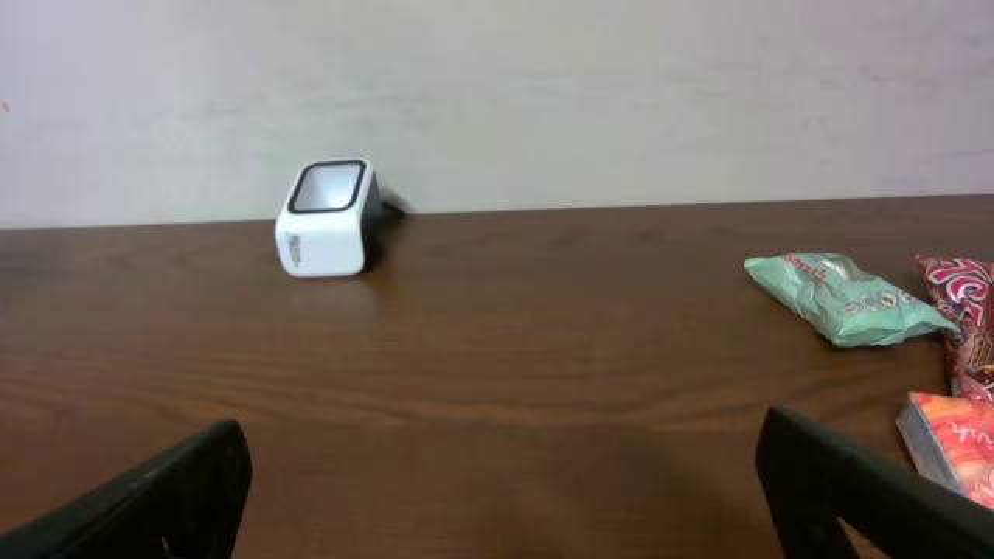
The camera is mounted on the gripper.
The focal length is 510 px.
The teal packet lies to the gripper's right.
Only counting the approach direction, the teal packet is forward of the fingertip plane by 23.0 centimeters.
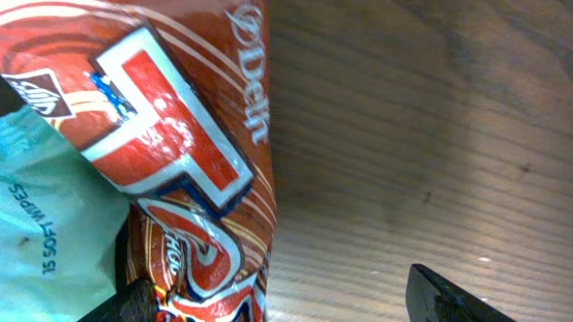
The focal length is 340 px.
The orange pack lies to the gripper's left.
